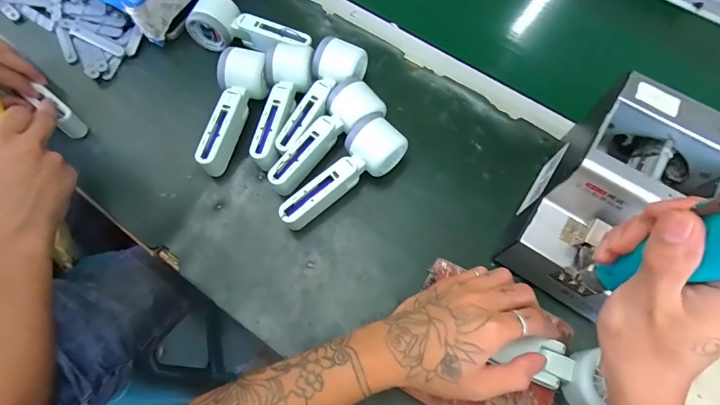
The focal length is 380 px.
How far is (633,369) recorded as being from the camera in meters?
0.247

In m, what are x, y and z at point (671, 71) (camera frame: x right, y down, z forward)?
(1.292, -0.543, 1.591)

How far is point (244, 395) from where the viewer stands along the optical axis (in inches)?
12.55

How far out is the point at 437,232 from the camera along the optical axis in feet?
1.484

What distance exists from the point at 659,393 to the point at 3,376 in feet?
1.773

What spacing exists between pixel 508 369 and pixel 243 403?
8.62 inches

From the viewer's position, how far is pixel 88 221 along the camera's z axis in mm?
707

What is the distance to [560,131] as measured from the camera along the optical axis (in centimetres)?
48.8

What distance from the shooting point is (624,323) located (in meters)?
0.244

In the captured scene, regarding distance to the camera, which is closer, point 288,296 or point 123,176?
point 288,296

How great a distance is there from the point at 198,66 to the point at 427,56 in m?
0.334

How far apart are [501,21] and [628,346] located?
6.715 feet

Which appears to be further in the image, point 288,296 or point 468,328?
point 288,296

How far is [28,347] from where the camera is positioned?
38.1cm

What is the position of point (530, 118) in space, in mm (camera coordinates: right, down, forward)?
(221, -110, 500)

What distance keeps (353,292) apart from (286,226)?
109 millimetres

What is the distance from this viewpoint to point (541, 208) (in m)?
0.374

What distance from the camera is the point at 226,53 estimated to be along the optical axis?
1.566ft

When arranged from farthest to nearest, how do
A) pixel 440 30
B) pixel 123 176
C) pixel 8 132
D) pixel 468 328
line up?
pixel 440 30 > pixel 123 176 > pixel 8 132 > pixel 468 328

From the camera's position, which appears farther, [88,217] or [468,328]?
[88,217]

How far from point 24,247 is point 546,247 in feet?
1.659

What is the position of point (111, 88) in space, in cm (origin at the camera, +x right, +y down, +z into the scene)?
(-35.3, -16.1, 54.5)

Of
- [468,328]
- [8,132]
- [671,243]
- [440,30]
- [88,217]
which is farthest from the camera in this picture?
[440,30]
